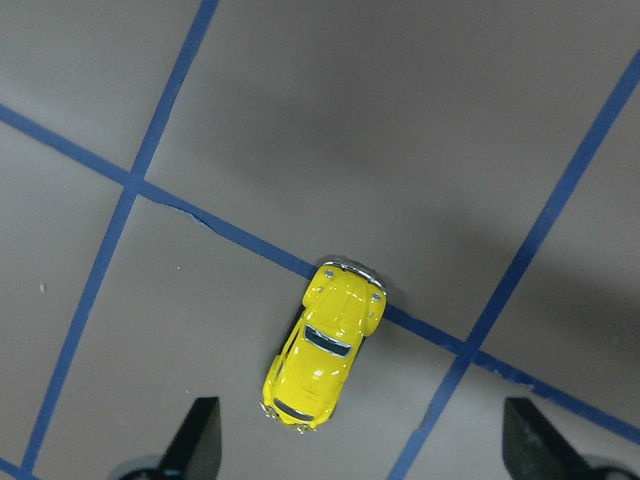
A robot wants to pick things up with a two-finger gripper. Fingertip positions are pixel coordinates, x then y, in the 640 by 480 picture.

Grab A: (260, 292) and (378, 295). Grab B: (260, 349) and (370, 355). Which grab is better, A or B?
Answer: B

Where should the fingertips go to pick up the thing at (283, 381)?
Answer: [[272, 330], [364, 375]]

